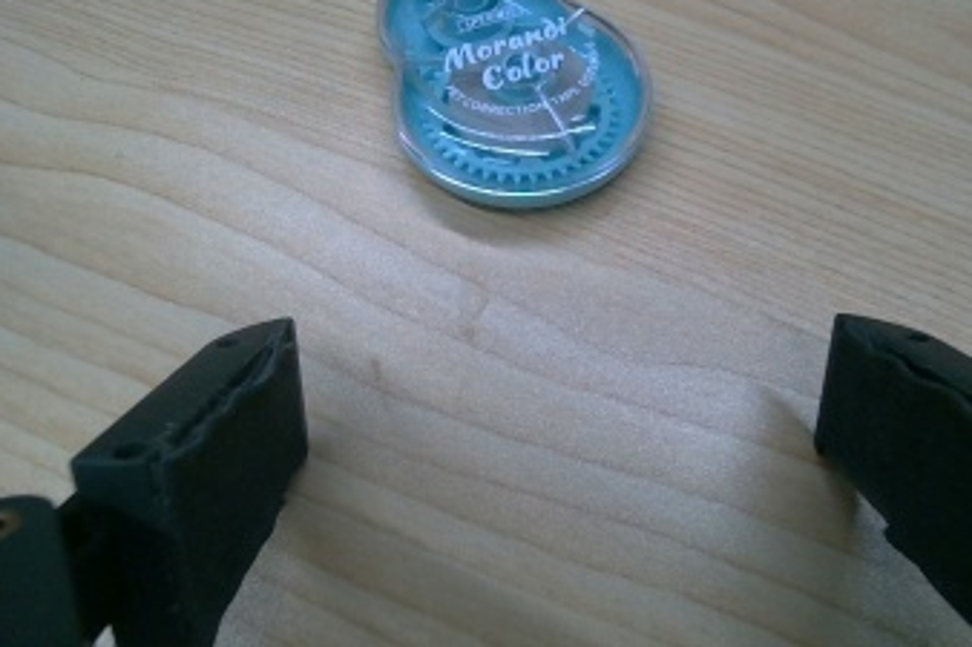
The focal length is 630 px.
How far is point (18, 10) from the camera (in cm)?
15.3
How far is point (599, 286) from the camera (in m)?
0.12
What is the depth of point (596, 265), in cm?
11.7
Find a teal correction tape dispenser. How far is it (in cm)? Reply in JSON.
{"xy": [521, 73], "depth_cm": 12.1}
